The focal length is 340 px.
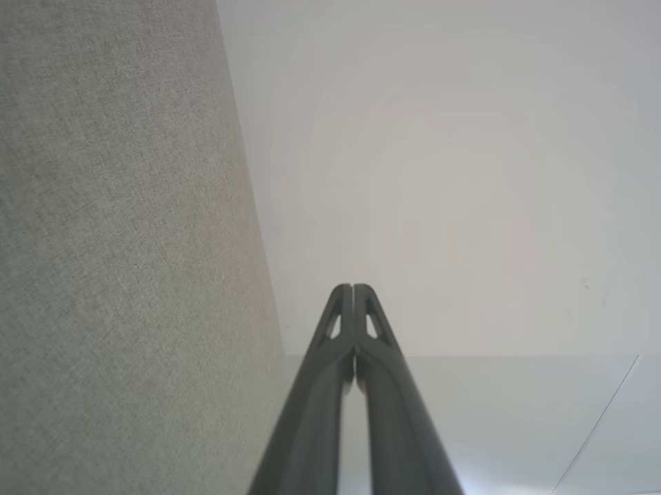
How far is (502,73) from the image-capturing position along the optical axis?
455 millimetres

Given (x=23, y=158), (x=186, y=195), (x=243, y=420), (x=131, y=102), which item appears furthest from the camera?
(x=243, y=420)

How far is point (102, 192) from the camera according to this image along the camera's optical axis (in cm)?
17.5

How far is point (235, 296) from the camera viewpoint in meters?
0.34

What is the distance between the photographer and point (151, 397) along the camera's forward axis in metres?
0.22

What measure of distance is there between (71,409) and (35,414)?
1.8 centimetres

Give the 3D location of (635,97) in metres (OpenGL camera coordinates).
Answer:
(0.442, 0.219, -0.436)

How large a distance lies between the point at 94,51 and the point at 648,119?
659mm

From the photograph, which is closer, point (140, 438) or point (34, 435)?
point (34, 435)

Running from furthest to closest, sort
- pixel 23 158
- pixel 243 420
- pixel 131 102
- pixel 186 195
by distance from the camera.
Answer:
1. pixel 243 420
2. pixel 186 195
3. pixel 131 102
4. pixel 23 158

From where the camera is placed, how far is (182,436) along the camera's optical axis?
0.819 ft

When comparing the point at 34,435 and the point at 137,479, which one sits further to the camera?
the point at 137,479

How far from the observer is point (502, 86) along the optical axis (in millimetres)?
463

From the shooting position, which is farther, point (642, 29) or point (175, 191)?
point (642, 29)

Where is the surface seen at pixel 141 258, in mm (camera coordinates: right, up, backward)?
(-110, -6, -203)

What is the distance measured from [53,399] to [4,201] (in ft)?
0.28

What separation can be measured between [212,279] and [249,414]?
0.18 meters

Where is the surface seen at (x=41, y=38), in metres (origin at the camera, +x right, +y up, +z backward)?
(-0.122, 0.088, -0.141)

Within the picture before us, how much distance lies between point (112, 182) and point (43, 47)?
64 mm

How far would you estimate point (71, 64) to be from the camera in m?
0.16

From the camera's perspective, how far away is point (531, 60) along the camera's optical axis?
439mm

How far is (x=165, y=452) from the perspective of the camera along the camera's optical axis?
0.761 ft
